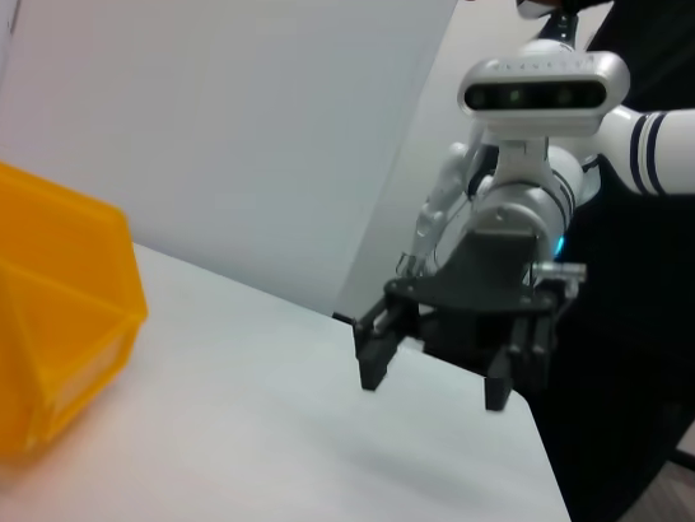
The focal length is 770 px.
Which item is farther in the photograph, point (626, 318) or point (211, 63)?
point (626, 318)

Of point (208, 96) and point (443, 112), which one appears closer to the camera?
point (208, 96)

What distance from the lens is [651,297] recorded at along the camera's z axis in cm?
97.1

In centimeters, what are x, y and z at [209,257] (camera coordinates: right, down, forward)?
(-14.6, -0.3, 81.8)

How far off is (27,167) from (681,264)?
0.748m

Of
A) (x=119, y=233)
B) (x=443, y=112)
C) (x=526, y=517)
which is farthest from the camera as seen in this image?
(x=443, y=112)

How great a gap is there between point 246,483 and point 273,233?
37.3 cm

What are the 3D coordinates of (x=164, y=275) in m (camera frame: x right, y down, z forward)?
(-0.175, 0.014, 0.740)

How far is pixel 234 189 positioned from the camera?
0.798 meters

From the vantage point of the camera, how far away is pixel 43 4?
755 millimetres

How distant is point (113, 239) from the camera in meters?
0.483

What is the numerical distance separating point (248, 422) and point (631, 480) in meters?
0.713

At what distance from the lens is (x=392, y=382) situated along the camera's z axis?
70.1cm

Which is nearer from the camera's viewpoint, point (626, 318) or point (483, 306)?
point (483, 306)

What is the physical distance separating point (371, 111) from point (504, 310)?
1.346ft

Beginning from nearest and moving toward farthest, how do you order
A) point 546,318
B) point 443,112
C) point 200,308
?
point 546,318 < point 200,308 < point 443,112

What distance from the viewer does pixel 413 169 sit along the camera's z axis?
8.045 feet

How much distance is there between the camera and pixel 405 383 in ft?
2.322

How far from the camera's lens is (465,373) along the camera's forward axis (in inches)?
31.18

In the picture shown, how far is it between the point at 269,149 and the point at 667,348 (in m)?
0.558

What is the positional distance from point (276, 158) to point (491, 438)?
0.345 m

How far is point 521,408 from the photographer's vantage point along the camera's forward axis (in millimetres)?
761

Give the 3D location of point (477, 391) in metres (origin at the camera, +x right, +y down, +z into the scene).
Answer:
(0.127, 0.128, 0.759)
